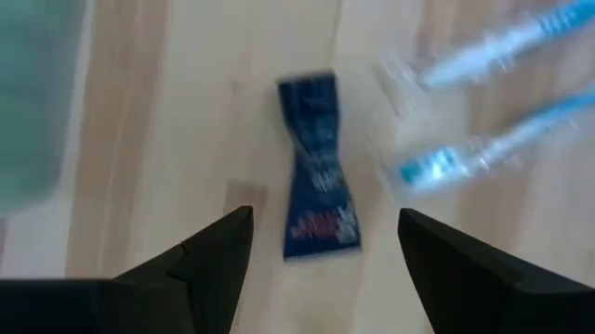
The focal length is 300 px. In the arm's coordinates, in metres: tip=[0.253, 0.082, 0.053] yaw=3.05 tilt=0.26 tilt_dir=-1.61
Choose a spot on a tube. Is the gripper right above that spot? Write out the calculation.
Tube: at (324, 223)
Where the gripper would land: (320, 196)
Gap right in the picture: about 0.003 m
Gap up in the picture: about -0.016 m
Picture right, in the arm's axes = (cos(yaw), sin(yaw)) = (cos(3.05), sin(3.05)) = (-0.996, 0.091)
Picture up, in the arm's axes = (-sin(yaw), cos(yaw)) = (-0.091, -0.996)
Move = gap right * picture right + gap up * picture up = 0.003 * (-0.996, 0.091) + (-0.016) * (-0.091, -0.996) = (-0.002, 0.016) m
Target = tip + move = (0.253, 0.082) + (-0.002, 0.016) = (0.251, 0.098) m
Distance to move = sqrt((-0.002)^2 + 0.016^2) = 0.016 m
Lined up (within 0.02 m)? 0.016 < 0.02, so yes
